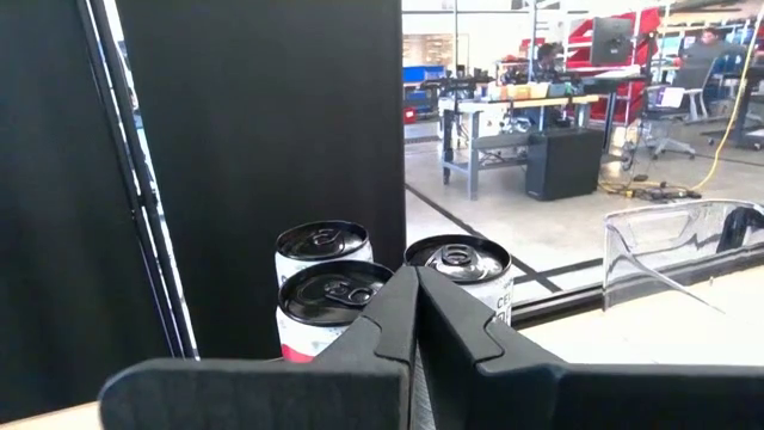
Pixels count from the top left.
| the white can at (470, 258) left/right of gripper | right |
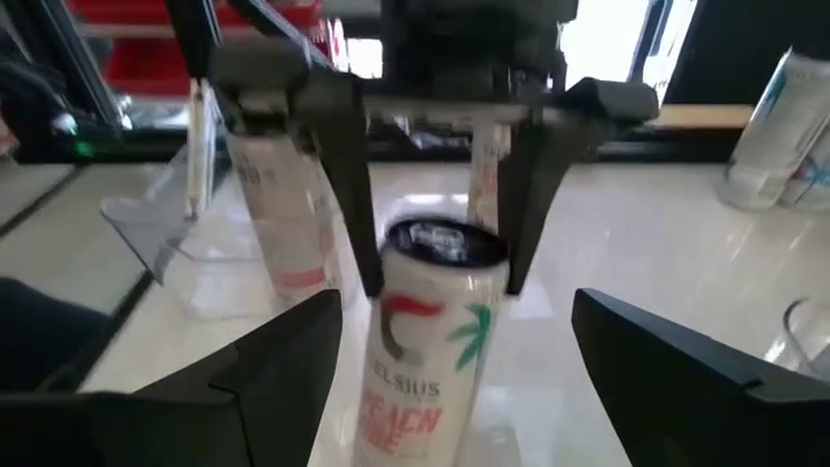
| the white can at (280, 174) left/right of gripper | left |
